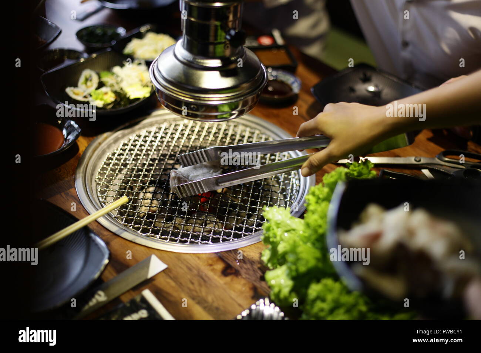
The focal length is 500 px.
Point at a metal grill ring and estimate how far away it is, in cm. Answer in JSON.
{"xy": [171, 213], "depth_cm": 67.2}
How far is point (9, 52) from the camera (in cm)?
69.4
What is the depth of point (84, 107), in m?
0.754
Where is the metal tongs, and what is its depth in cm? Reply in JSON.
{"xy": [250, 171], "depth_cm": 64.2}
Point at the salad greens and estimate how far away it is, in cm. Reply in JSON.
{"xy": [312, 257], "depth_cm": 52.6}
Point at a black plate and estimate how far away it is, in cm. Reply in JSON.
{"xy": [64, 259], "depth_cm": 56.7}
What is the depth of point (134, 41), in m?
0.919
